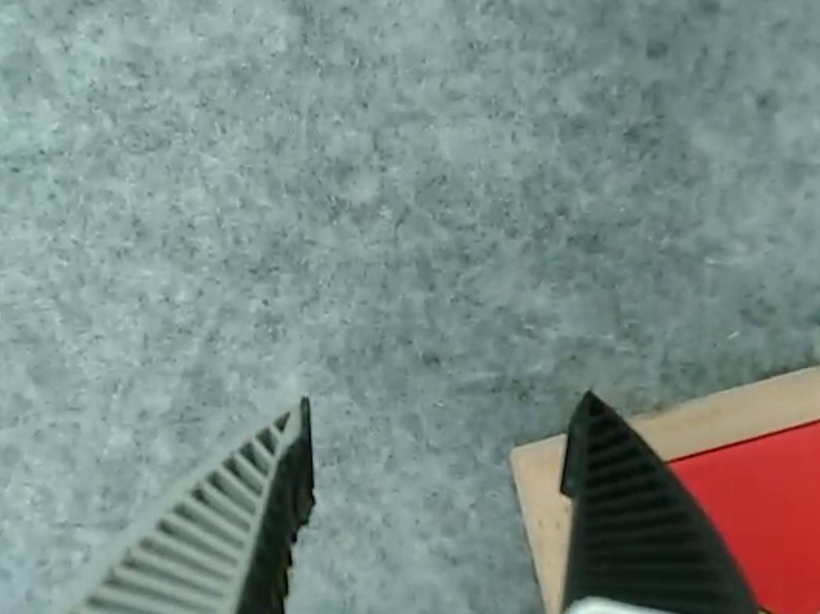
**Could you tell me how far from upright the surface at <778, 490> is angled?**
86°

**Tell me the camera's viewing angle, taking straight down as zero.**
7°

